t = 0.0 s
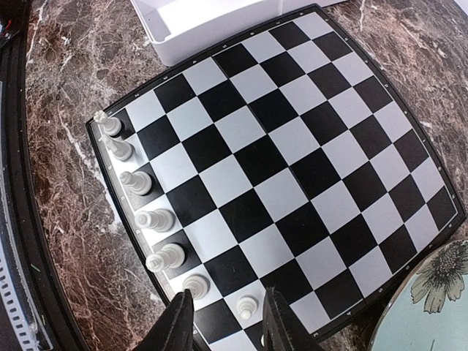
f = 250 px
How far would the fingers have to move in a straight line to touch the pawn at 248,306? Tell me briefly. Distance from the fingertips to the pawn at 248,306: 0.093 m.
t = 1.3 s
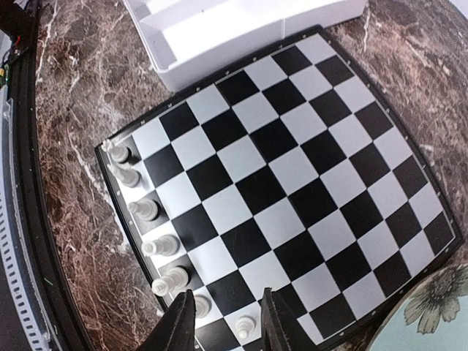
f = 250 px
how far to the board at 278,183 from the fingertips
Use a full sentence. The gap from the gripper tips to the board at 278,183 is around 0.126 m.
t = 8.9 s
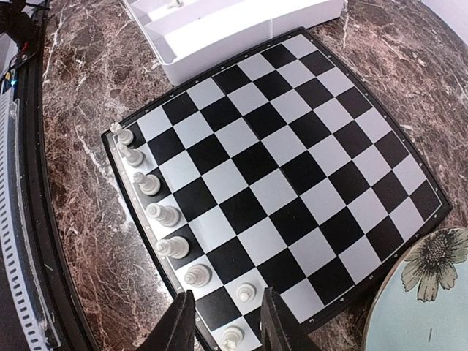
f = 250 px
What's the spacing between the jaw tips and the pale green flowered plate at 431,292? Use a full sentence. The pale green flowered plate at 431,292 sits 0.230 m from the gripper's fingertips.
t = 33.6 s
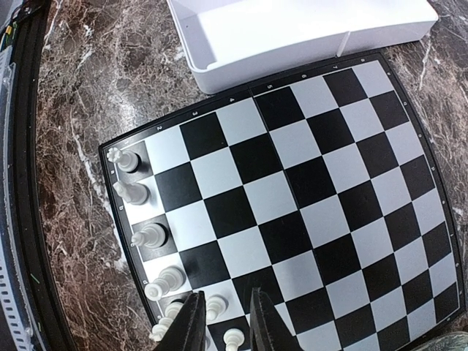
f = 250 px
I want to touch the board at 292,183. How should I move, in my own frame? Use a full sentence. Expressed in the hand's own frame, the displacement to the board at 292,183 is 0.048 m right, 0.004 m up and 0.099 m forward.
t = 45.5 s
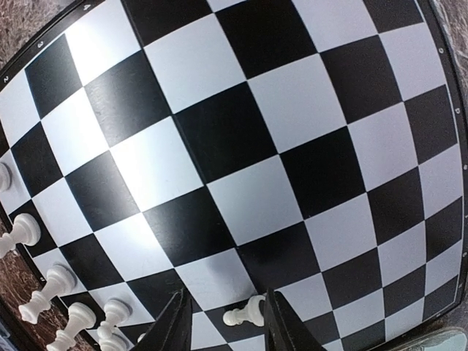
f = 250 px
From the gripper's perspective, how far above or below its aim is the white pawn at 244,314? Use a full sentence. The TCP, moving up or down in the tool frame to center on the white pawn at 244,314, needs to go 0.028 m down.
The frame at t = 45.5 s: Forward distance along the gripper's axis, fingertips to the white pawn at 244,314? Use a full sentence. Along the tool axis, the white pawn at 244,314 sits beyond the tool tip by 0.013 m.
